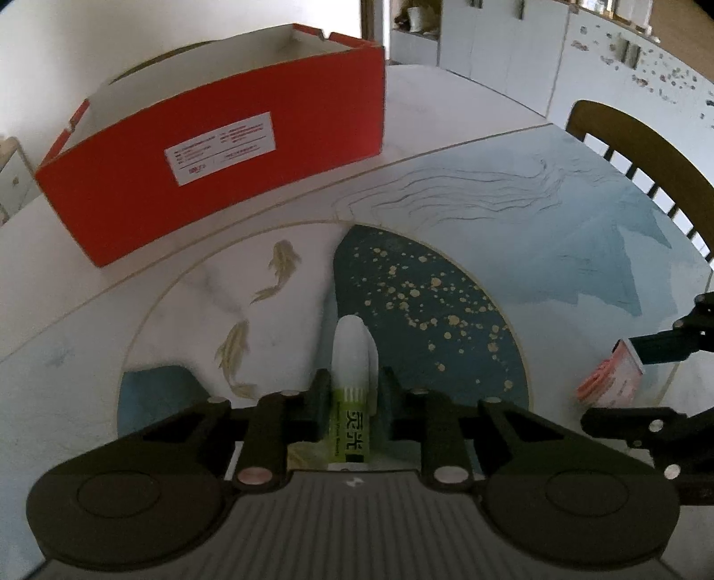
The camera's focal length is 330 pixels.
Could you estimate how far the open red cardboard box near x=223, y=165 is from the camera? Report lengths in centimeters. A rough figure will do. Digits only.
23

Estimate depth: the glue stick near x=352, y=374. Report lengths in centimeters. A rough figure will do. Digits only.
15

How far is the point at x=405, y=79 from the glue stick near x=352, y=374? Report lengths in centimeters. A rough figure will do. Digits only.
47

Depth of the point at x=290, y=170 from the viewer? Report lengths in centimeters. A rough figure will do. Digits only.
26

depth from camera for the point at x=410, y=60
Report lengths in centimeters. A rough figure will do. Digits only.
229

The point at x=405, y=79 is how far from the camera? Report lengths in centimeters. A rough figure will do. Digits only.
43

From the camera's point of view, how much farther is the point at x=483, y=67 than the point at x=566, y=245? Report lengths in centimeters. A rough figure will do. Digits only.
152

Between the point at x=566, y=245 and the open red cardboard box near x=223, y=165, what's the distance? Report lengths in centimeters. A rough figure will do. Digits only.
27

